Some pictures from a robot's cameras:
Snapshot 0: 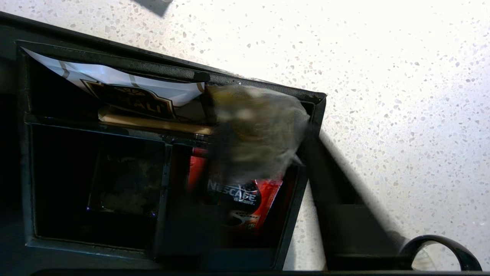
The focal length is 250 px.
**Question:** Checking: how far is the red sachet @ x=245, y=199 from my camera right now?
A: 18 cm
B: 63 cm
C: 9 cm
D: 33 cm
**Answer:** A

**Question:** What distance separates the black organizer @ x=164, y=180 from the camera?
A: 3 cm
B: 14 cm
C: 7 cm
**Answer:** B

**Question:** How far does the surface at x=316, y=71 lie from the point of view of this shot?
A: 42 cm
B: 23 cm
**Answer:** B

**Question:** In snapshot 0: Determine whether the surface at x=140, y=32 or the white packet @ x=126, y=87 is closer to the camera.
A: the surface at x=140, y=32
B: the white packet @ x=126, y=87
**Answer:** B

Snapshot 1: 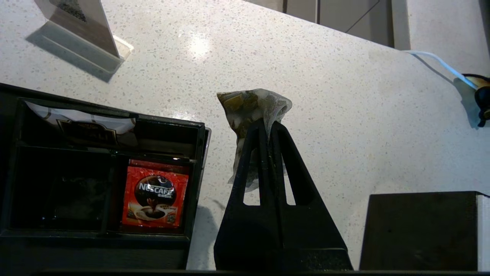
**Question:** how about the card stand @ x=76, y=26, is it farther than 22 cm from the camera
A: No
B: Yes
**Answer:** B

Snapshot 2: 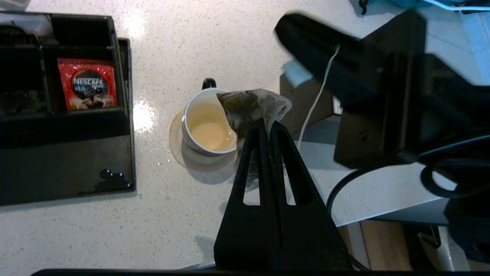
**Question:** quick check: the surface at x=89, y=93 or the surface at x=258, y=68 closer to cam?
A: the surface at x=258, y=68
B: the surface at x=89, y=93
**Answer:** B

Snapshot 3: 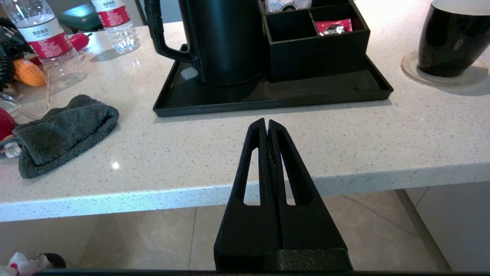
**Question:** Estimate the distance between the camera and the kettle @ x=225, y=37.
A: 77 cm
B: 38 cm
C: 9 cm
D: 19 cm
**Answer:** B

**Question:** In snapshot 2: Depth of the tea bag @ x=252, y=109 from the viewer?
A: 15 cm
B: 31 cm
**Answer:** A

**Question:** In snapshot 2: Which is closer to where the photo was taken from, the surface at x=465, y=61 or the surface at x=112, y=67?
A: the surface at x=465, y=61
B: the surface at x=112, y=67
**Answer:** B

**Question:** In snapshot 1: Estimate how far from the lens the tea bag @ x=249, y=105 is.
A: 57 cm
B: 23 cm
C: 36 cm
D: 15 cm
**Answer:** D

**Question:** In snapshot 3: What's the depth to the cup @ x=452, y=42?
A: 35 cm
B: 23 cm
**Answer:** A

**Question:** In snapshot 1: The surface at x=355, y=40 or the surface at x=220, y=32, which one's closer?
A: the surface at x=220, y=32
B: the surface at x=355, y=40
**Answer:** A

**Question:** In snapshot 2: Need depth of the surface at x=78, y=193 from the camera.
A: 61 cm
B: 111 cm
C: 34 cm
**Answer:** C

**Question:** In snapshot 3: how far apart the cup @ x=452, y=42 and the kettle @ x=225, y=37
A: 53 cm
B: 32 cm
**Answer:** B

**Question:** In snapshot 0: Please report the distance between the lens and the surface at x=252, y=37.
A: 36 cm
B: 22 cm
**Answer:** B

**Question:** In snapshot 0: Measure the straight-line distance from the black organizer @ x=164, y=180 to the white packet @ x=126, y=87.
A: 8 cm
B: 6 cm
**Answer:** B

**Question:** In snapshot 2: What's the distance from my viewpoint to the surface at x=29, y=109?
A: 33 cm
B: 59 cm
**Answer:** A

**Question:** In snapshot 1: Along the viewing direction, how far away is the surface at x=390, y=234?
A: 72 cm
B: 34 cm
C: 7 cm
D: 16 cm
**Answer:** B

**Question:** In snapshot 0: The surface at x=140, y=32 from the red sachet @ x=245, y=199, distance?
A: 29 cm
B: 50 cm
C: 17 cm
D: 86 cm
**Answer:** C

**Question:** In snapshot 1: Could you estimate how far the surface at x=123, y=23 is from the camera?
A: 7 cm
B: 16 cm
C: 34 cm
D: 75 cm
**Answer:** C

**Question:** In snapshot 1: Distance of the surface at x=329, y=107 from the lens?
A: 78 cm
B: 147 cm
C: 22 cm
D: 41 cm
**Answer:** D

